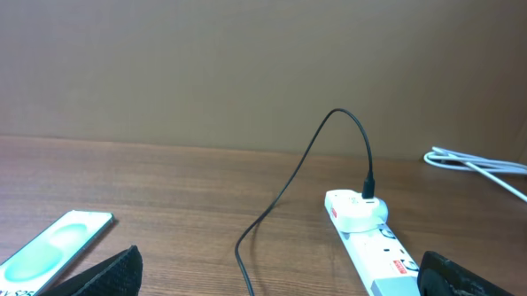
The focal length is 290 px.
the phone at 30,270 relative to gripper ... Left: 10.3in, down: 6.3in, forward: 5.9in
